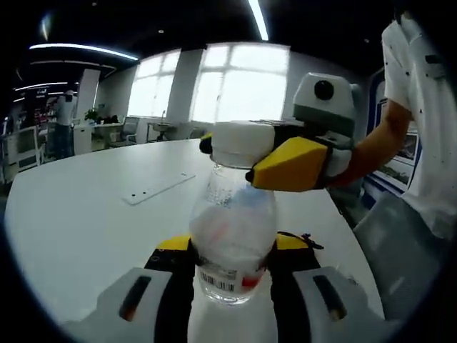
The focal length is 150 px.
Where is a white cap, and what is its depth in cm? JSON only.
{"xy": [240, 143], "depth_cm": 6.4}
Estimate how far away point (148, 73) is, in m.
2.987
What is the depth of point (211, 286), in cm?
8.7
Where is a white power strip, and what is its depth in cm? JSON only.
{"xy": [137, 196], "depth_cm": 33.1}
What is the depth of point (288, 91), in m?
2.192
